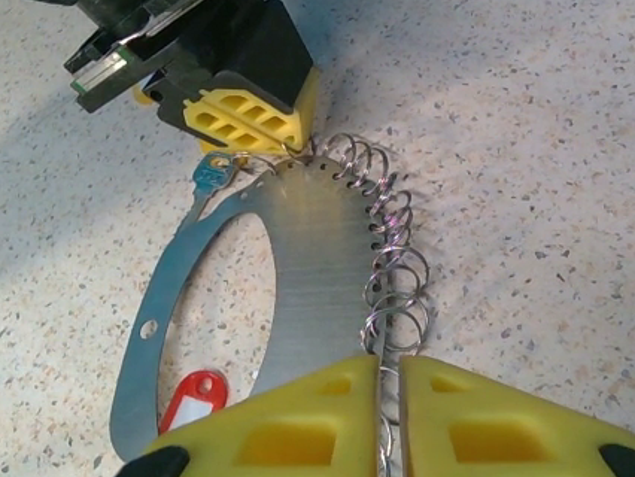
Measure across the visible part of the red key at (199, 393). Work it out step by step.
Actual size ≈ 2.8 cm
Opposite edges: (167, 407), (227, 382)
Size in the image = √((227 − 167)² + (407 − 382)²) = 65 px
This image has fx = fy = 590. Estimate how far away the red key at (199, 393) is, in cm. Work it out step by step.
Distance = focal length × actual size / size in the image = 590 × 2.8 / 65 = 25.4 cm
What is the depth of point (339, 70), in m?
0.323
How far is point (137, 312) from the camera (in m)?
0.276
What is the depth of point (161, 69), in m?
0.230
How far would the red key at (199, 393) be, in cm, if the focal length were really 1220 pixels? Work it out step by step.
Distance = focal length × actual size / size in the image = 1220 × 2.8 / 65 = 52.6 cm
